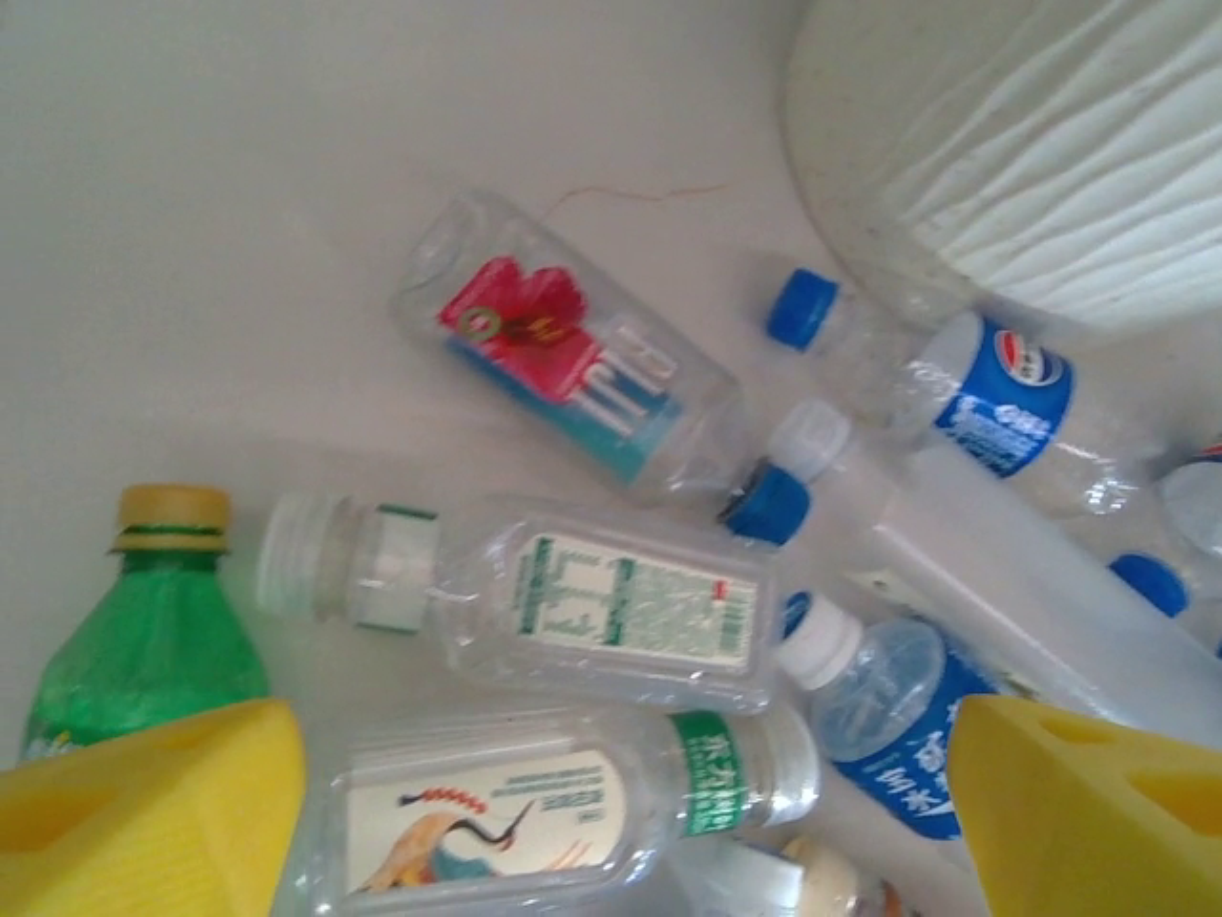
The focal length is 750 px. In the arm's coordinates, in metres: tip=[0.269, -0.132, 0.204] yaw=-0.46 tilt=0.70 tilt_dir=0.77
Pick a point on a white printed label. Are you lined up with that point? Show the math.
White printed label: at (573, 602)
Going straight down, the gripper lands at: (496, 666)
Gap right in the picture ~ 0.021 m
Gap up in the picture ~ 0.019 m
Picture right, in the arm's axes = (cos(yaw), sin(yaw)) = (cos(-0.46), sin(-0.46)) = (0.896, -0.444)
Picture up, in the arm's axes = (-sin(yaw), cos(yaw)) = (0.444, 0.896)
Move = gap right * picture right + gap up * picture up = 0.021 * (0.896, -0.444) + 0.019 * (0.444, 0.896) = (0.027, 0.008) m
Goal = tip + move = (0.269, -0.132) + (0.027, 0.008) = (0.296, -0.124) m
Distance to move = sqrt(0.027**2 + 0.008**2) = 0.028 m
Lined up (within 0.02 m)? 0.028 >= 0.02, so no
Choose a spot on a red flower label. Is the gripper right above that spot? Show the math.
Red flower label: at (569, 363)
Going straight down, the gripper lands at: (496, 666)
Gap right in the picture ~ 0.021 m
Gap up in the picture ~ 0.095 m
Picture right, in the arm's axes = (cos(yaw), sin(yaw)) = (cos(-0.46), sin(-0.46)) = (0.896, -0.444)
Picture up, in the arm's axes = (-sin(yaw), cos(yaw)) = (0.444, 0.896)
Move = gap right * picture right + gap up * picture up = 0.021 * (0.896, -0.444) + 0.095 * (0.444, 0.896) = (0.061, 0.076) m
Goal = tip + move = (0.269, -0.132) + (0.061, 0.076) = (0.330, -0.056) m
Distance to move = sqrt(0.061**2 + 0.076**2) = 0.097 m
Lined up (within 0.02 m)? 0.097 >= 0.02, so no
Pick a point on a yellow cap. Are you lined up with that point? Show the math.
Yellow cap: at (174, 511)
Going straight down, the gripper lands at: (496, 666)
Gap right in the picture ~ -0.094 m
Gap up in the picture ~ 0.046 m
Picture right, in the arm's axes = (cos(yaw), sin(yaw)) = (cos(-0.46), sin(-0.46)) = (0.896, -0.444)
Picture up, in the arm's axes = (-sin(yaw), cos(yaw)) = (0.444, 0.896)
Move = gap right * picture right + gap up * picture up = -0.094 * (0.896, -0.444) + 0.046 * (0.444, 0.896) = (-0.064, 0.083) m
Goal = tip + move = (0.269, -0.132) + (-0.064, 0.083) = (0.205, -0.049) m
Distance to move = sqrt((-0.064)**2 + 0.083**2) = 0.105 m
Lined up (within 0.02 m)? 0.105 >= 0.02, so no
